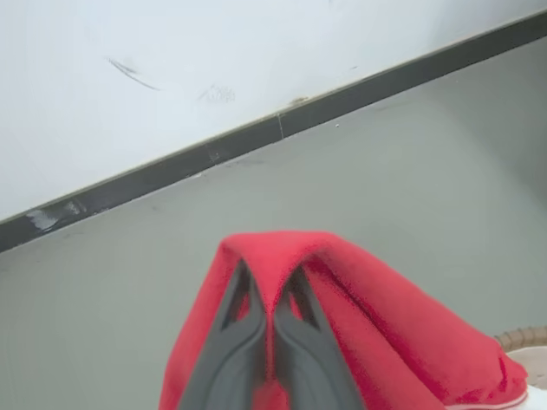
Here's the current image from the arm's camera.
Operator: How far from the spot at pixel (504, 87) is the spot at pixel (51, 176) (centimeters)? Answer in JSON.
Robot: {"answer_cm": 68.0}
Operator: How far from the spot at pixel (0, 385) is the spot at pixel (433, 86) (centimeters)? Answer in JSON.
Robot: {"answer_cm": 73.6}
Operator: How far from the spot at pixel (339, 1) is the spot at pixel (516, 29) (centimeters)? Answer in JSON.
Robot: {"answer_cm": 32.9}
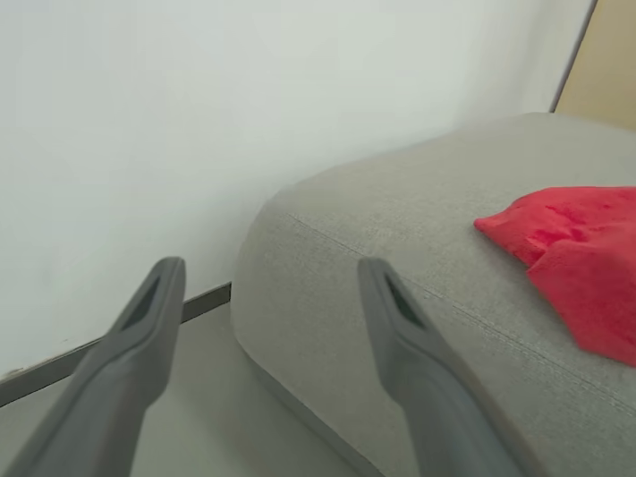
Operator: How far from the spot at pixel (558, 158) is the spot at pixel (545, 251) (centimeters)? Answer in JSON.
Robot: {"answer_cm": 41.2}
Operator: How far from the spot at pixel (76, 91) is the spot at pixel (11, 372) (centimeters)? Answer in JSON.
Robot: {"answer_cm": 42.9}
Operator: How far from the spot at pixel (226, 162) is the spot at pixel (270, 54) (centimeters)? Answer in JSON.
Robot: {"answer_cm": 19.3}
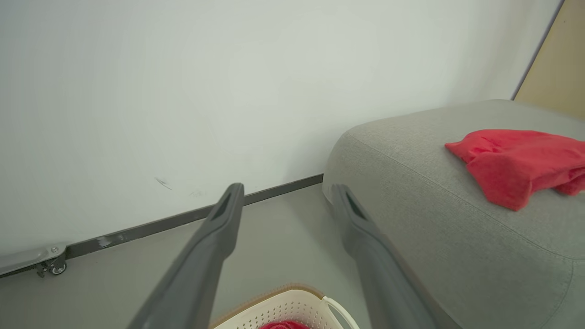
Operator: How far from the spot at pixel (321, 280) is the spot at pixel (443, 276) (centimeters)? Answer in JSON.
Robot: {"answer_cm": 31.3}
Operator: How far from the spot at pixel (452, 114) is the spot at pixel (529, 303) (centimeters)? Answer in JSON.
Robot: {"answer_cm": 55.0}
Operator: How far from the spot at pixel (498, 194) is the spot at pixel (129, 164) (centimeters)? Answer in JSON.
Robot: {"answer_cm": 84.6}
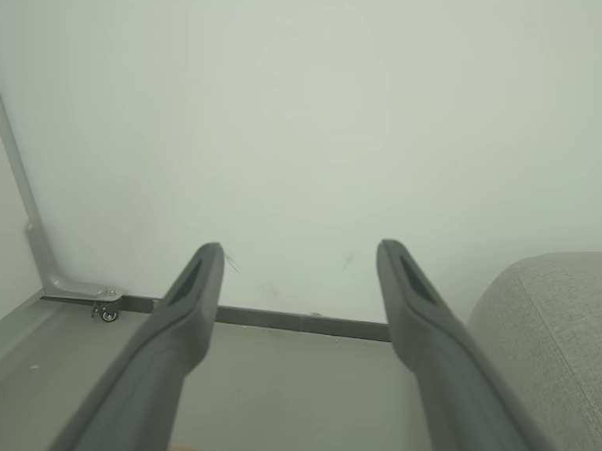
Operator: How far from the spot at pixel (466, 364) is the spot at pixel (558, 332) (centimeters)? Answer in JSON.
Robot: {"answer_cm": 39.5}
Operator: How far from the spot at pixel (180, 240) is the spot at pixel (173, 360) (centimeters)? Answer in JSON.
Robot: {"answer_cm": 84.7}
Operator: How far from the spot at pixel (246, 89) is the spot at pixel (599, 367) (centimeters)? Answer in JSON.
Robot: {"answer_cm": 64.5}
